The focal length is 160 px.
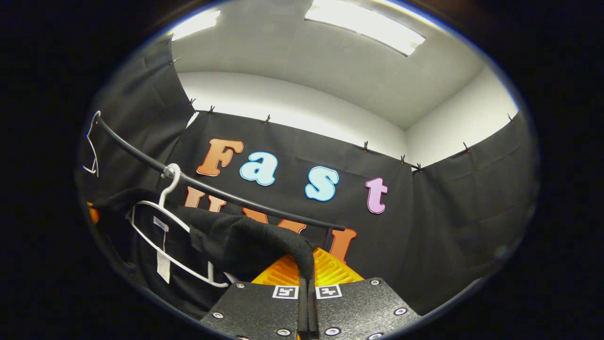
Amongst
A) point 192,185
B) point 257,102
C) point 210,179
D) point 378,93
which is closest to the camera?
point 192,185

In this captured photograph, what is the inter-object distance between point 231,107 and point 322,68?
134.1 centimetres

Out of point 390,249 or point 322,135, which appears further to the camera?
point 322,135

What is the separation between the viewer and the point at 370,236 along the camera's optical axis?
778 millimetres

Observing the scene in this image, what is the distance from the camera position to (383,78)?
1444 millimetres

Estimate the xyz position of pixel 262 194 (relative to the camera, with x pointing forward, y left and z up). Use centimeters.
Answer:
(86.9, 24.5, -14.0)

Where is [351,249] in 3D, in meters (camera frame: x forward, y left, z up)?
(0.746, -0.280, -0.501)

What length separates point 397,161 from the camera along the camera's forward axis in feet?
3.391

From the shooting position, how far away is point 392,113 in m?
1.960

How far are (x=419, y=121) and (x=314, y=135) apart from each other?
7.043 feet

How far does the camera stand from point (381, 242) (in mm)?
761

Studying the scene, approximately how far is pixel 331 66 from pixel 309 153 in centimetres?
159.5

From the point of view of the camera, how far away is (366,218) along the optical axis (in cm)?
82.3

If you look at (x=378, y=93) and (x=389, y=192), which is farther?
(x=378, y=93)

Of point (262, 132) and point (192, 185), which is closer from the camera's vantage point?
point (192, 185)

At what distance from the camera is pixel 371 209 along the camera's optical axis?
0.842 meters

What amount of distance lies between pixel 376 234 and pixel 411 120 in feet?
7.476

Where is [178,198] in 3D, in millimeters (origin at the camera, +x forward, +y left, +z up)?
(809, 913, -206)

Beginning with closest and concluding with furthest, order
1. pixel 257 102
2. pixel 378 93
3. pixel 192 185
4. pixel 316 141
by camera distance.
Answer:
pixel 192 185, pixel 316 141, pixel 257 102, pixel 378 93

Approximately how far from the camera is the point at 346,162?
0.985 metres

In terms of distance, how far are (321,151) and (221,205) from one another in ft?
2.537

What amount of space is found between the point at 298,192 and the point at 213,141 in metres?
0.785

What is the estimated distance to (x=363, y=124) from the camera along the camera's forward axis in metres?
1.801
